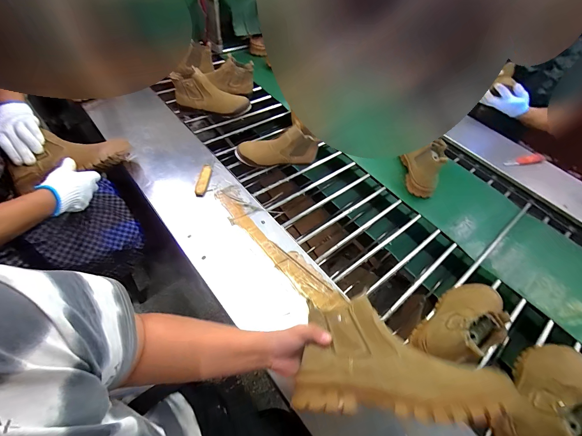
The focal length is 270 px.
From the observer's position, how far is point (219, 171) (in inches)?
33.18

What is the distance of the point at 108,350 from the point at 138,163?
2.365 ft

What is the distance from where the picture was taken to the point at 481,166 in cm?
112.8

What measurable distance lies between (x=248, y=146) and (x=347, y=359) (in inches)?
27.69

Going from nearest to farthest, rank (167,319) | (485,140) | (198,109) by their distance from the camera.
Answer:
1. (167,319)
2. (198,109)
3. (485,140)

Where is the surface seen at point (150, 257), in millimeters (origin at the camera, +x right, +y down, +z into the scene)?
(-518, 146, 1008)

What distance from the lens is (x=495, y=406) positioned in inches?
12.00

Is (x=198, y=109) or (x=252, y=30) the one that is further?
(x=252, y=30)

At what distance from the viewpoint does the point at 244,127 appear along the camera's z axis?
3.421 feet

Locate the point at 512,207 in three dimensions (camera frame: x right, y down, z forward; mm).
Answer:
(814, -38, 1003)

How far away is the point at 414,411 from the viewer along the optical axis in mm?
317

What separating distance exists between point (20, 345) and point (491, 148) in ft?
6.02

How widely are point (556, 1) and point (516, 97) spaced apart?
1.126 feet

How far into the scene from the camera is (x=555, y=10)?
3.531 ft

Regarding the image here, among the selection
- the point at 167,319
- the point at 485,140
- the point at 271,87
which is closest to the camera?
the point at 167,319

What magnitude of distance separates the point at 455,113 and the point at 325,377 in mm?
1477

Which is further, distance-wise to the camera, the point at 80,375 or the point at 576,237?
the point at 576,237

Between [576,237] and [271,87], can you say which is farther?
[271,87]

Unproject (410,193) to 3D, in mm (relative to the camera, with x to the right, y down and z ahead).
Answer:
(420, -84, 961)

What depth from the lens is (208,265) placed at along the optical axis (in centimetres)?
65.9

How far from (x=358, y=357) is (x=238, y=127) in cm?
91.4

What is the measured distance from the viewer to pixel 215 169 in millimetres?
844

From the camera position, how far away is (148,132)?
87.9 cm
